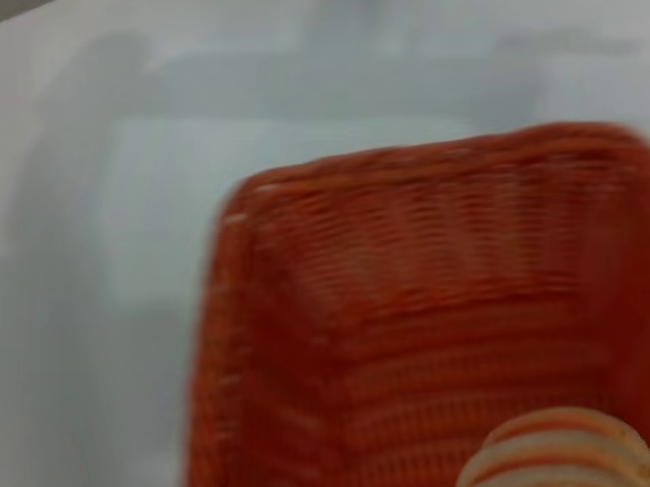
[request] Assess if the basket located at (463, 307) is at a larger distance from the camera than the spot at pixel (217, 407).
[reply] yes
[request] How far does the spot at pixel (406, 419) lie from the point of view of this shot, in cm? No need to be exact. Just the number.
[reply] 38
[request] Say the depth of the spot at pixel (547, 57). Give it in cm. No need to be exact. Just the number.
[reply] 51
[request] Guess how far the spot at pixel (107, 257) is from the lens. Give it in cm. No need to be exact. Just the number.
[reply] 50
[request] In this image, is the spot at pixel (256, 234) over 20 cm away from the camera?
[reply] yes
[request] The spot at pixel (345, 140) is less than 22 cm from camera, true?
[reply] no
